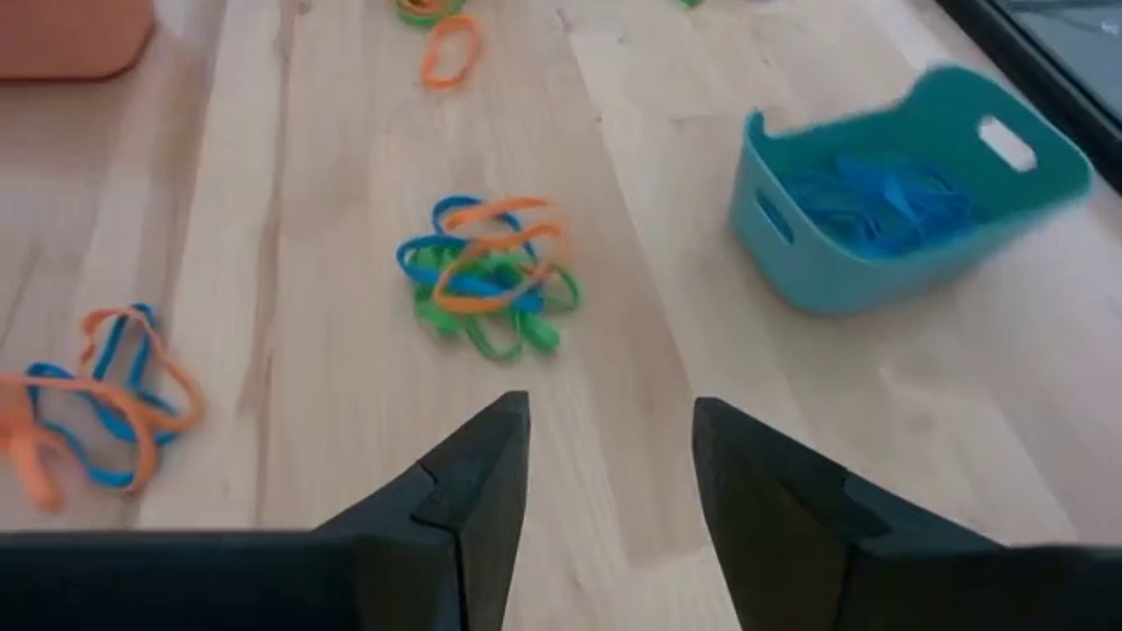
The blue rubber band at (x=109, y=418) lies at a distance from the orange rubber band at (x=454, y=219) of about 17 cm.
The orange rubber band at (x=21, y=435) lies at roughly 23 cm from the camera.
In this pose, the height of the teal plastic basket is 6 cm.
